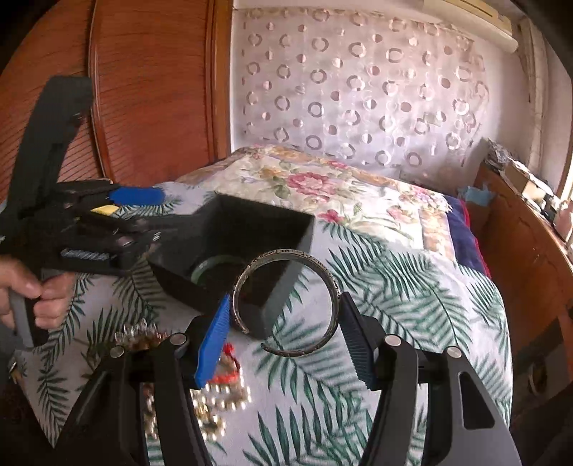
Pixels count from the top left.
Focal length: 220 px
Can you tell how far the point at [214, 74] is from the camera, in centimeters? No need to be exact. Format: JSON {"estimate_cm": 96}
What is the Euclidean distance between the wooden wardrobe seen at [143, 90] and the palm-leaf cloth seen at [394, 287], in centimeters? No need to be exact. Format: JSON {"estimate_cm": 110}
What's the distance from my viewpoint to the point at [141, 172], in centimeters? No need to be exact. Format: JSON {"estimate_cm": 82}
